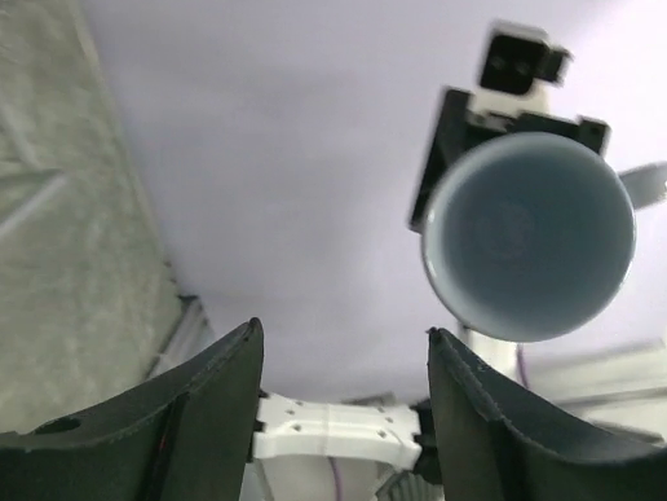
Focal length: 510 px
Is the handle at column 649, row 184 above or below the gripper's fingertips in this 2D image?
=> above
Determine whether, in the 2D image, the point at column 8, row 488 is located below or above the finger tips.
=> below
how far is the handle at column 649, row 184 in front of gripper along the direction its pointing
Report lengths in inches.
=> 3.1
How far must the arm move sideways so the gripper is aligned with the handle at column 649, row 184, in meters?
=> right 0.121
